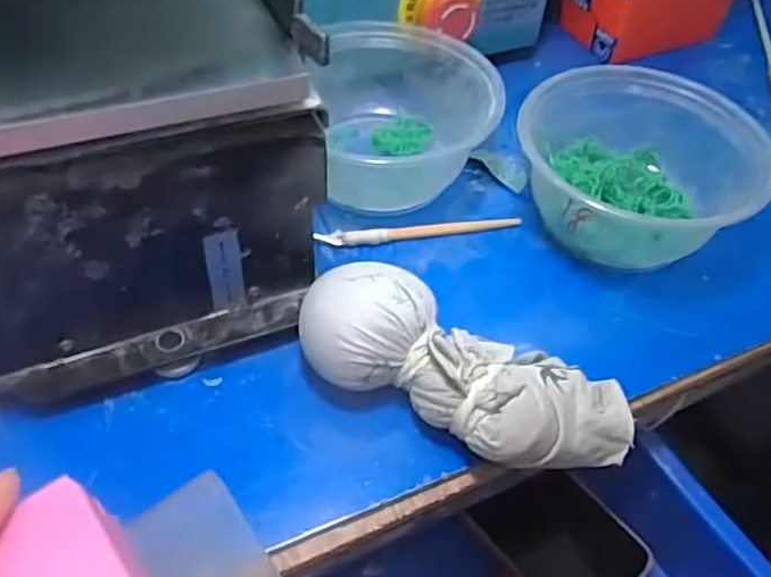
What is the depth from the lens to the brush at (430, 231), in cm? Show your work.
Edge pixels: (315, 240), (522, 223)
Physical size across the view ≈ 11.9 cm
Size in pixels = √((522 − 315)² + (240 − 223)²) = 208 px
Focal length ≈ 670 px
Depth = focal length × physical size ÷ size in pixels = 670 × 11.9 ÷ 208 = 38.3 cm
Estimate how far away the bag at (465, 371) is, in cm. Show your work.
Edge pixels: (305, 293), (627, 455)
Physical size across the view ≈ 16.1 cm
Size in pixels = √((627 − 305)² + (455 − 293)²) = 360 px
Depth = focal length × physical size ÷ size in pixels = 670 × 16.1 ÷ 360 = 30.0 cm
